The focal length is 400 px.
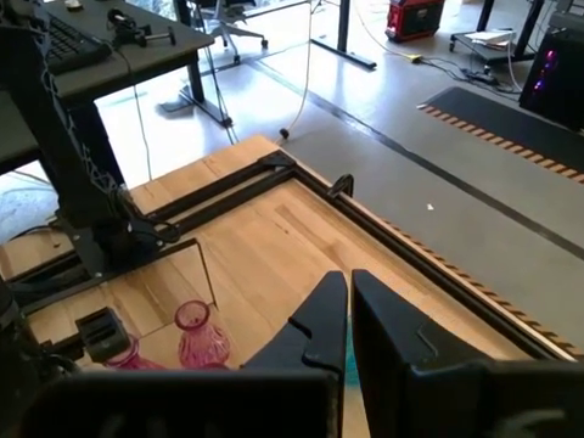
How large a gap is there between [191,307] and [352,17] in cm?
421.8

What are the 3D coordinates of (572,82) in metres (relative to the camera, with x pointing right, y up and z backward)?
(1.802, 0.880, -2.442)

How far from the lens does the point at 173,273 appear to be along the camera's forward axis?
677 mm

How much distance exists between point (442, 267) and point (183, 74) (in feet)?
9.830

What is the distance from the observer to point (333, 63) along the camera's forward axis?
331.7 cm

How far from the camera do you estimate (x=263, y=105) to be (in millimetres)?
2830

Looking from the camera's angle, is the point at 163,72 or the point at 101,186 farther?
the point at 163,72

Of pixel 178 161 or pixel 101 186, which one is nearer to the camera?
pixel 101 186

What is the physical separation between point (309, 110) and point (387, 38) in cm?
150.9

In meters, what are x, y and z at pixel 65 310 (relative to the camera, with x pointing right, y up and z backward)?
(-0.353, -0.143, -0.626)

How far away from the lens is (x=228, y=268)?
0.681m

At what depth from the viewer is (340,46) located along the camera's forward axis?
11.207 feet

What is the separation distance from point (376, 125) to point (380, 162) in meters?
0.405

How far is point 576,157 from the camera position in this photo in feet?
7.524

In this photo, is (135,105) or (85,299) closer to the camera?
(85,299)

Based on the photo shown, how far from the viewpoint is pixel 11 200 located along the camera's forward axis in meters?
2.050

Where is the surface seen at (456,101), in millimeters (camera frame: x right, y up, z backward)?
(1197, 851, -2809)

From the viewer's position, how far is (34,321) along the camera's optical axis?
613 mm

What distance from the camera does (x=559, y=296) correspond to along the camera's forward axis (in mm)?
1619

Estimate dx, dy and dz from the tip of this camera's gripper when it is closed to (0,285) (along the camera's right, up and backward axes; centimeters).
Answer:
(-23.2, -3.1, -19.3)

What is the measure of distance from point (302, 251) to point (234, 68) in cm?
290.1

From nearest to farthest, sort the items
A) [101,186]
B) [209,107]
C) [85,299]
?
[101,186], [85,299], [209,107]

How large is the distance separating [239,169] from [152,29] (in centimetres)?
51.4

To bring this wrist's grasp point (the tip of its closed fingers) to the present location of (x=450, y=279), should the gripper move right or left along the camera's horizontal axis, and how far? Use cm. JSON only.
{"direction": "right", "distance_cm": 24.7}

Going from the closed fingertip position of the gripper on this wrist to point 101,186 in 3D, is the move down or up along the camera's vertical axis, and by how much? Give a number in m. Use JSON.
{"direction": "up", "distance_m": 0.066}

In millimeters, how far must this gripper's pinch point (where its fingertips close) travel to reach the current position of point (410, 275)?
584

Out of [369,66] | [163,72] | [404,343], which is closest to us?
[404,343]
